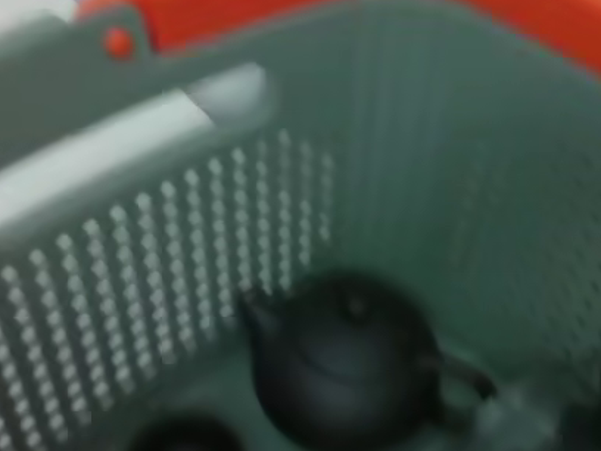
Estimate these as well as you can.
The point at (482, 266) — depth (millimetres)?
380 millimetres

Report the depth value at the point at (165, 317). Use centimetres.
36.8 centimetres

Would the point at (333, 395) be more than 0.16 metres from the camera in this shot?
yes

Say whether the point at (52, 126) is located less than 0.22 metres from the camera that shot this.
no

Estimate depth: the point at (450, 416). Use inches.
15.3 inches

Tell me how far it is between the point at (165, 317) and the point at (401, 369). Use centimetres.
9.8 centimetres

